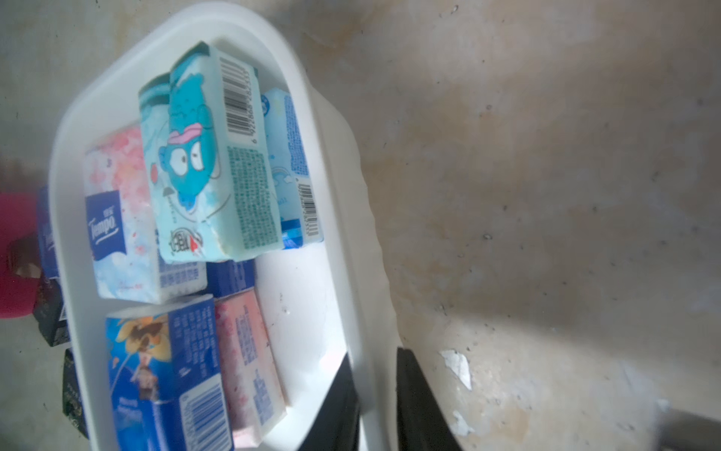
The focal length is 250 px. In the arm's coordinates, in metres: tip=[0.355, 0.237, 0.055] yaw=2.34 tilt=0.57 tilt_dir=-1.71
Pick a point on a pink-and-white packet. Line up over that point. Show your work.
Pink-and-white packet: at (117, 218)
Where the gripper would land: (399, 321)
Error right in the picture ≈ -0.126 m
Error up in the picture ≈ 0.050 m
Picture right, in the arm's axes = (cos(yaw), sin(yaw)) = (cos(2.34), sin(2.34)) = (-0.696, 0.718)
Picture up, in the arm's axes = (-sin(yaw), cos(yaw)) = (-0.718, -0.696)
Move = error right * picture right + error up * picture up = -0.126 * (-0.696, 0.718) + 0.050 * (-0.718, -0.696) = (0.052, -0.125) m
New position = tip + move = (0.355, 0.237) + (0.052, -0.125) = (0.407, 0.112) m
Distance to move = sqrt(0.052^2 + (-0.125)^2) = 0.135 m
Lined up to begin with (within 0.02 m)? 0.135 >= 0.02, so no
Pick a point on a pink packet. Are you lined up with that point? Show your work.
Pink packet: at (250, 359)
Where the gripper would land: (399, 321)
Error right in the picture ≈ -0.082 m
Error up in the picture ≈ -0.026 m
Picture right, in the arm's axes = (cos(yaw), sin(yaw)) = (cos(2.34), sin(2.34)) = (-0.696, 0.718)
Picture up, in the arm's axes = (-sin(yaw), cos(yaw)) = (-0.718, -0.696)
Move = error right * picture right + error up * picture up = -0.082 * (-0.696, 0.718) + (-0.026) * (-0.718, -0.696) = (0.076, -0.041) m
New position = tip + move = (0.355, 0.237) + (0.076, -0.041) = (0.431, 0.196) m
Distance to move = sqrt(0.076^2 + (-0.041)^2) = 0.086 m
Lined up (within 0.02 m)? 0.086 >= 0.02, so no
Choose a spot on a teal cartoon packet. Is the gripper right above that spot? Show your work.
Teal cartoon packet: at (203, 156)
Where the gripper would land: (399, 321)
Error right in the picture ≈ -0.053 m
Error up in the picture ≈ 0.071 m
Picture right, in the arm's axes = (cos(yaw), sin(yaw)) = (cos(2.34), sin(2.34)) = (-0.696, 0.718)
Picture up, in the arm's axes = (-sin(yaw), cos(yaw)) = (-0.718, -0.696)
Move = error right * picture right + error up * picture up = -0.053 * (-0.696, 0.718) + 0.071 * (-0.718, -0.696) = (-0.014, -0.087) m
New position = tip + move = (0.355, 0.237) + (-0.014, -0.087) = (0.341, 0.150) m
Distance to move = sqrt((-0.014)^2 + (-0.087)^2) = 0.088 m
Lined up (within 0.02 m)? 0.088 >= 0.02, so no
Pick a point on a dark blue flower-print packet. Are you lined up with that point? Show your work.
Dark blue flower-print packet: at (164, 374)
Where the gripper would land: (399, 321)
Error right in the picture ≈ -0.090 m
Error up in the picture ≈ -0.013 m
Picture right, in the arm's axes = (cos(yaw), sin(yaw)) = (cos(2.34), sin(2.34)) = (-0.696, 0.718)
Picture up, in the arm's axes = (-sin(yaw), cos(yaw)) = (-0.718, -0.696)
Move = error right * picture right + error up * picture up = -0.090 * (-0.696, 0.718) + (-0.013) * (-0.718, -0.696) = (0.072, -0.056) m
New position = tip + move = (0.355, 0.237) + (0.072, -0.056) = (0.427, 0.181) m
Distance to move = sqrt(0.072^2 + (-0.056)^2) = 0.091 m
Lined up (within 0.02 m)? 0.091 >= 0.02, so no
